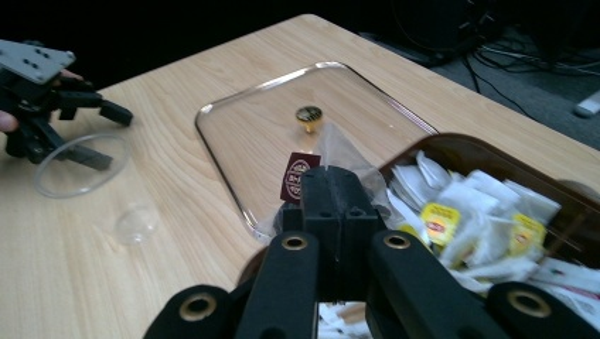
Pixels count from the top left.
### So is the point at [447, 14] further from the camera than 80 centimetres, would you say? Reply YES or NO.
YES

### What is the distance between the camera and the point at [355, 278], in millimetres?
Estimated at 82 millimetres.

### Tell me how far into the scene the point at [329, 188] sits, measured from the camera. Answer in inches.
4.0 inches, roughly.

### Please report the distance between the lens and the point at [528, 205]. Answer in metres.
It's 0.251 metres away.

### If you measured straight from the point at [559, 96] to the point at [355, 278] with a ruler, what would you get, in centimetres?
I get 182.3 centimetres.

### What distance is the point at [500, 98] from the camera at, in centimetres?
Close to 143.7 centimetres.

